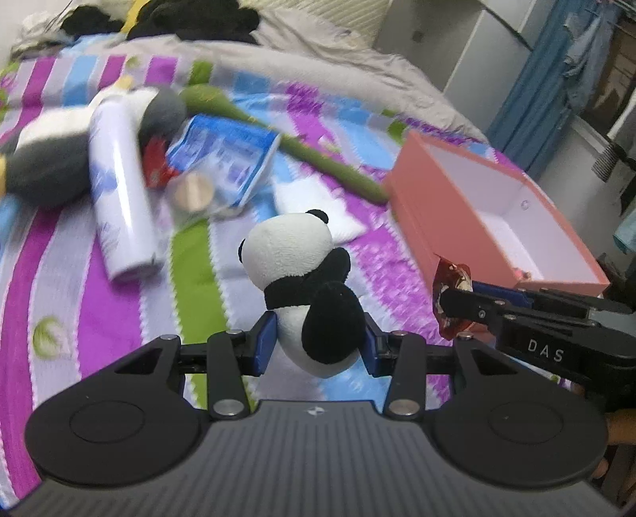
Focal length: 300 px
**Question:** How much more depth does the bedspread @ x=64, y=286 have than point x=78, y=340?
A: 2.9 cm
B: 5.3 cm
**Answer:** A: 2.9 cm

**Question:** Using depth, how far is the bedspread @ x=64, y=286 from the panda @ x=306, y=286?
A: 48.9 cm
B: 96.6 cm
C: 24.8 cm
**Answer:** C: 24.8 cm

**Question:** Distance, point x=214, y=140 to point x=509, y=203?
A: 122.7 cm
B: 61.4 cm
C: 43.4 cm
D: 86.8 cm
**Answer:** B: 61.4 cm

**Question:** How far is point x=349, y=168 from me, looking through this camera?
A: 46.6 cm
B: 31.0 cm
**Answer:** A: 46.6 cm

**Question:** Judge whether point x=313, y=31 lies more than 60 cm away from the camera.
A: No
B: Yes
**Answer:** B: Yes

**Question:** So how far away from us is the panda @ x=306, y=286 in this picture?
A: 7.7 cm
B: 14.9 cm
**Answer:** B: 14.9 cm

